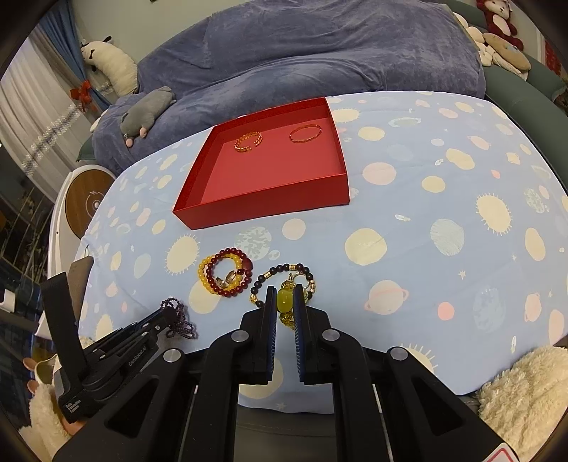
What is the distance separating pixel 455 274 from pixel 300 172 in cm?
25.0

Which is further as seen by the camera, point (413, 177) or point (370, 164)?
point (370, 164)

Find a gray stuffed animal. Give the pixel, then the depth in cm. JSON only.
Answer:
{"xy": [146, 110], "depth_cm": 90.7}

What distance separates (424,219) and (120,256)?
52.4 centimetres

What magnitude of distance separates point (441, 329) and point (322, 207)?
198 millimetres

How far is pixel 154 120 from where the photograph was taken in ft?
3.157

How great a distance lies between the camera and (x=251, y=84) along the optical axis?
0.809 m

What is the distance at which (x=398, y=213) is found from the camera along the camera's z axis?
9.35 inches

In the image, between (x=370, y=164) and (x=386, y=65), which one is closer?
(x=370, y=164)

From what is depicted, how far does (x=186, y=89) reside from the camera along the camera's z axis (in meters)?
1.136

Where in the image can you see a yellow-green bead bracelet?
(285,304)

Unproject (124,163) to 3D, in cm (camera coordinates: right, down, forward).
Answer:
(-96.8, -45.7, 100.7)

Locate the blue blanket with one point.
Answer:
(320, 46)

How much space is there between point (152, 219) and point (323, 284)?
35.6 cm

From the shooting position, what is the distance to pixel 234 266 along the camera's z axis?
0.873ft

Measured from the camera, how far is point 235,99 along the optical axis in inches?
32.17

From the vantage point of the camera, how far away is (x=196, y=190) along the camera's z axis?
34.4cm

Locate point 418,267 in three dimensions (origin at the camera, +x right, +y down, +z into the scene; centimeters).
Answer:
(13.7, 2.9, 19.7)

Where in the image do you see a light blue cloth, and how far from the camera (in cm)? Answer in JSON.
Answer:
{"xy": [426, 213], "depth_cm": 22.5}

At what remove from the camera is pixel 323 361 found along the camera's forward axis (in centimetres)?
7.1

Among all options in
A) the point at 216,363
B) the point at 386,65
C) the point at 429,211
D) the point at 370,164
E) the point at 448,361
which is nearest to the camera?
the point at 216,363
